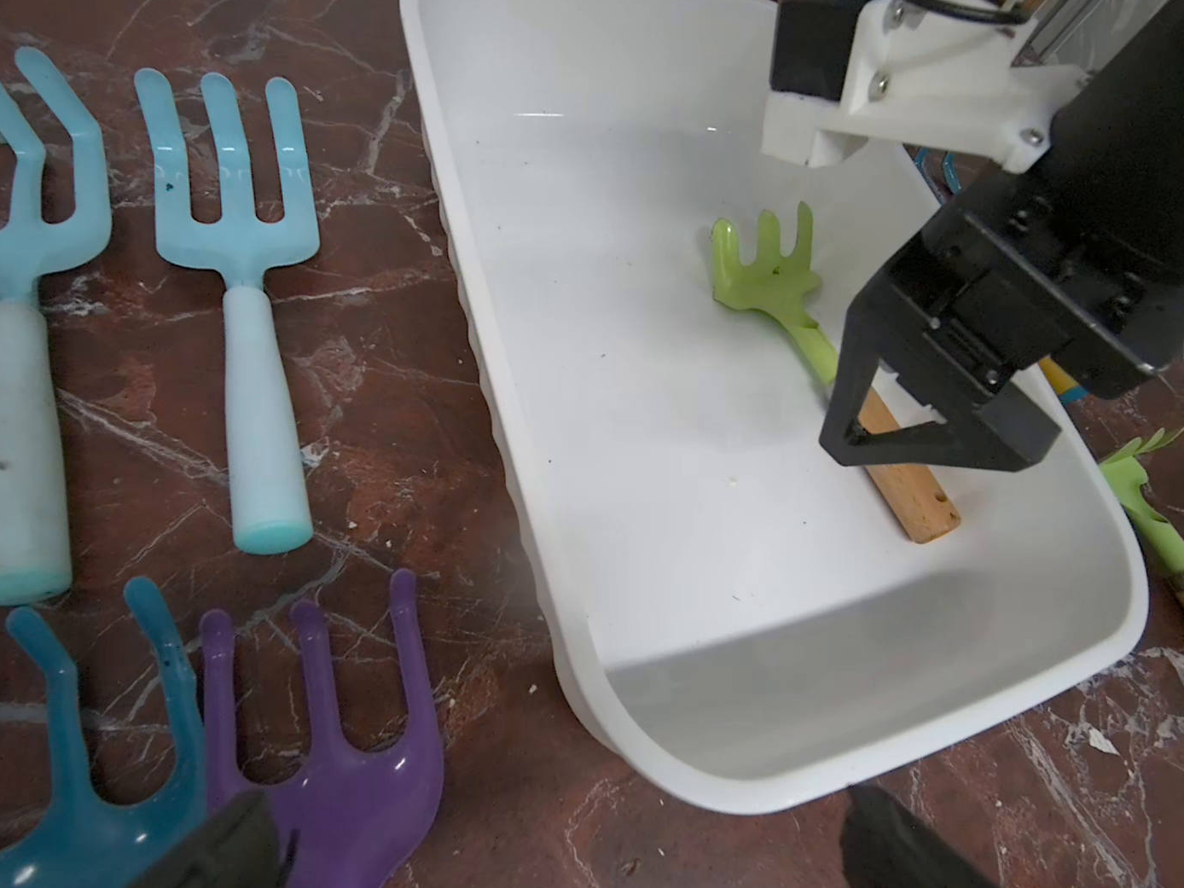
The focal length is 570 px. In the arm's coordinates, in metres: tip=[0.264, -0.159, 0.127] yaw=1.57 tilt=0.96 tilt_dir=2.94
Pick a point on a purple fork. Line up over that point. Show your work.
Purple fork: pixel (359, 799)
Spot straight below the gripper: (467, 806)
Offset right in the image ≈ -0.036 m
Offset up in the image ≈ 0.003 m
Image right, in the arm's axes = (cos(yaw), sin(yaw)) = (cos(1.57), sin(1.57)) = (0.001, 1.000)
Image up, in the arm's axes = (-sin(yaw), cos(yaw)) = (-1.000, 0.001)
Move = offset right × image right + offset up × image up = -0.036 × (0.001, 1.000) + 0.003 × (-1.000, 0.001) = (-0.003, -0.036) m
New position = tip + move = (0.264, -0.159) + (-0.003, -0.036) = (0.261, -0.195) m
Length of the move = √((-0.003)² + (-0.036)²) = 0.036 m
Lined up before moving (within 0.02 m)? 0.036 ≥ 0.02, so no
